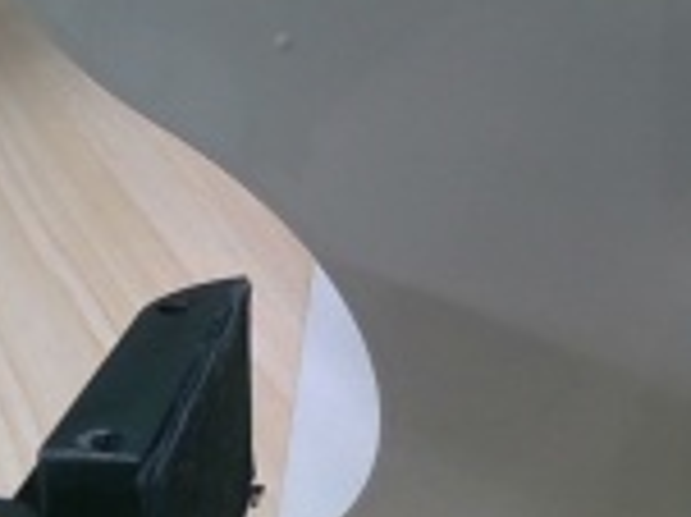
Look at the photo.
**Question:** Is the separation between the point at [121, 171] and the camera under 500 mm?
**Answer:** Yes

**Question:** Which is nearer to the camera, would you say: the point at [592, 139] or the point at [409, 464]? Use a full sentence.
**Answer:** In this photo, of the point at [592, 139] and the point at [409, 464], the one closer to the camera is the point at [592, 139].

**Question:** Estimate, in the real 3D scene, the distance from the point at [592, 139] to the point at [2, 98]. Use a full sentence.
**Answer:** Going straight from the point at [592, 139] to the point at [2, 98] covers 260 mm.

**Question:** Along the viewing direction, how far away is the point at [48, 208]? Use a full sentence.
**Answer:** The camera sees the point at [48, 208] at a depth of 269 mm.

